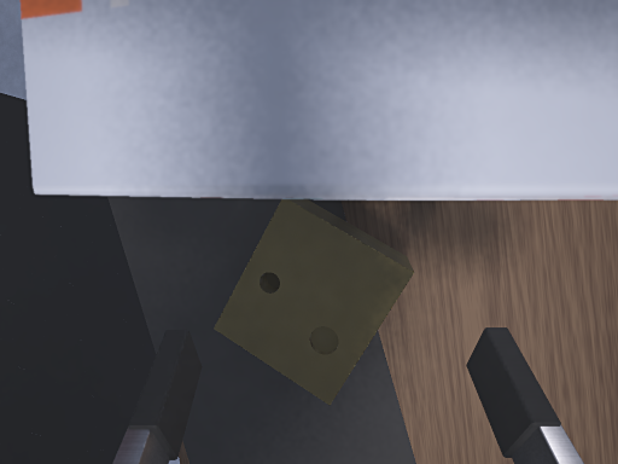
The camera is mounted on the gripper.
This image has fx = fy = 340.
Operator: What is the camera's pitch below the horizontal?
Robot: Roughly 77°
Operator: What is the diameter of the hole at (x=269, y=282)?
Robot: Roughly 1.4 cm
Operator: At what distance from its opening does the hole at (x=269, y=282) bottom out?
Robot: Roughly 1.5 cm
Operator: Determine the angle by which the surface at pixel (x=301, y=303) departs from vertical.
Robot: Roughly 90°
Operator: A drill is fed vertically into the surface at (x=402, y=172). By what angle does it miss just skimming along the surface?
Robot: Roughly 90°
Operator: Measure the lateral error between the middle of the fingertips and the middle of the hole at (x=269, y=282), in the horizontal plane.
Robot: Roughly 5.6 cm
